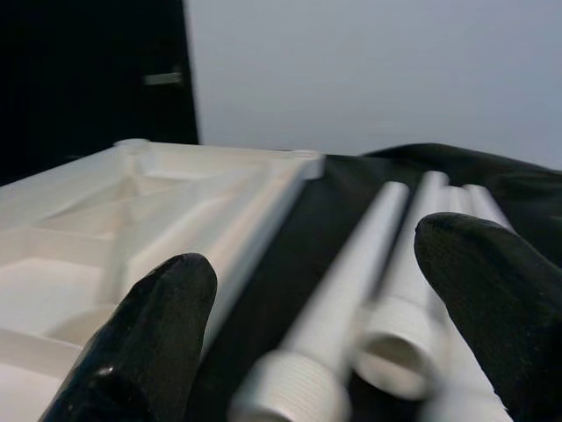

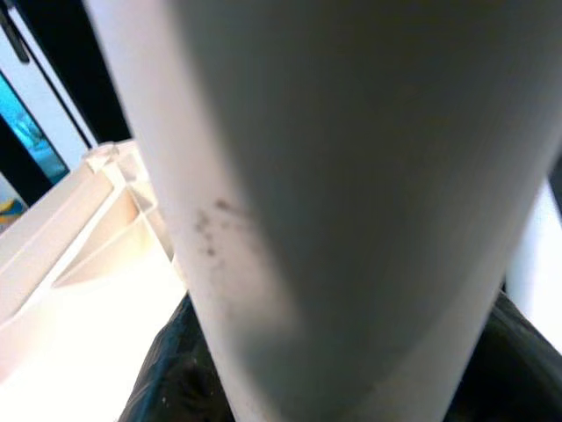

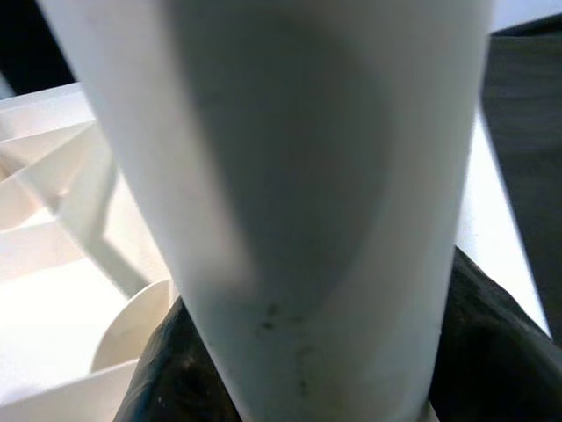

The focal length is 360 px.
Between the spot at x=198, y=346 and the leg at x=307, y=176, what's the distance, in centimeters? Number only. 3.5
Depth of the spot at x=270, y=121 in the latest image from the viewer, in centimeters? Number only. 5.1
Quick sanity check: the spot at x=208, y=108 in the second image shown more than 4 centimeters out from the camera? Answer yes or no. yes
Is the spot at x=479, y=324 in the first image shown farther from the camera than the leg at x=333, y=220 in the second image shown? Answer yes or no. yes
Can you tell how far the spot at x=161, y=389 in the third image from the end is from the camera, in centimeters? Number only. 6.4
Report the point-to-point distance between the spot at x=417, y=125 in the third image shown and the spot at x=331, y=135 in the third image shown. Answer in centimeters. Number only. 1.4
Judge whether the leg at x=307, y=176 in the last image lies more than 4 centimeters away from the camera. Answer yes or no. yes
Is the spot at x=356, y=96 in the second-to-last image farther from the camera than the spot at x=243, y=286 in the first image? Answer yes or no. no
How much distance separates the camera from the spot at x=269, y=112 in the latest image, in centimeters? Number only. 5.1
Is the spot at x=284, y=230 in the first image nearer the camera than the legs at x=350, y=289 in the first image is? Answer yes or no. no
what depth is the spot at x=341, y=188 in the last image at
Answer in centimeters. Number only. 5.4
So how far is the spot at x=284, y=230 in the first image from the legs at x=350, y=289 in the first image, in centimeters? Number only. 14.4
